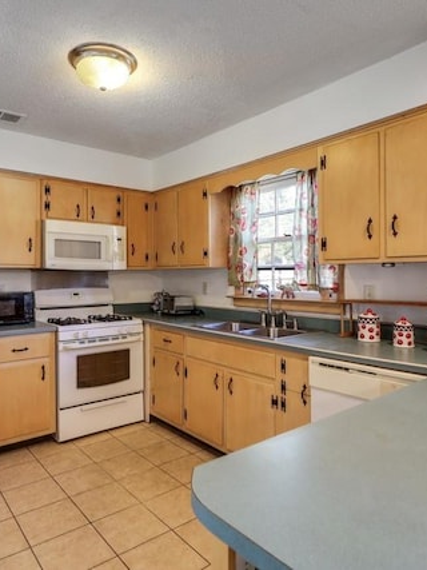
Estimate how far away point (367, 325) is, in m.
2.357
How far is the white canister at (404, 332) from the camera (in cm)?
218.9
